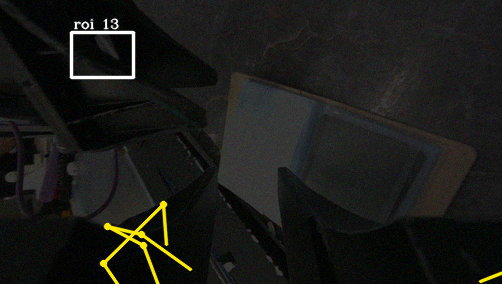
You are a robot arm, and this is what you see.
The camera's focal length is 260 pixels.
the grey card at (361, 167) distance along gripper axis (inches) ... 0.2
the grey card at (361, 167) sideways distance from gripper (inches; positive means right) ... 2.7
